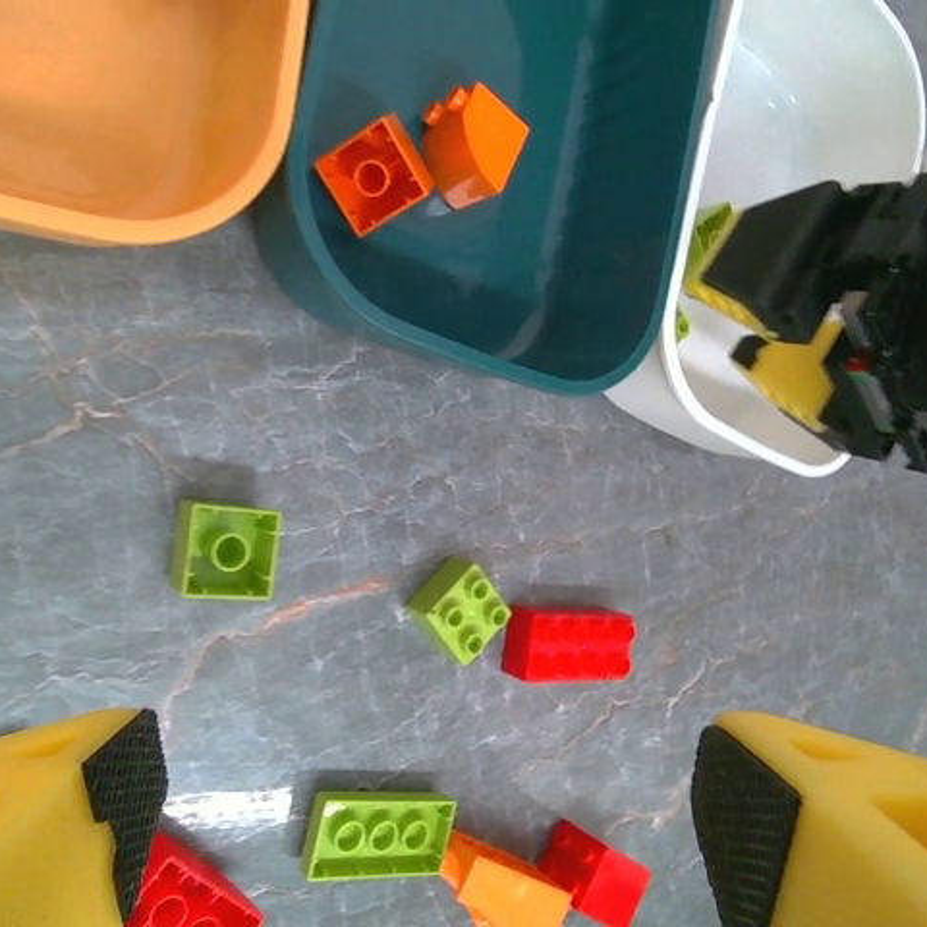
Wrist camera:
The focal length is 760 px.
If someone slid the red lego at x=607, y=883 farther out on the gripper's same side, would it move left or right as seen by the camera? right
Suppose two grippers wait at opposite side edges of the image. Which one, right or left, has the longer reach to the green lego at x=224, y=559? right
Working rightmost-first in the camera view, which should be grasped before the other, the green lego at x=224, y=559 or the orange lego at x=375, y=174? the orange lego
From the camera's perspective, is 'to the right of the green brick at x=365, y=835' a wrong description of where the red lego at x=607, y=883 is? no
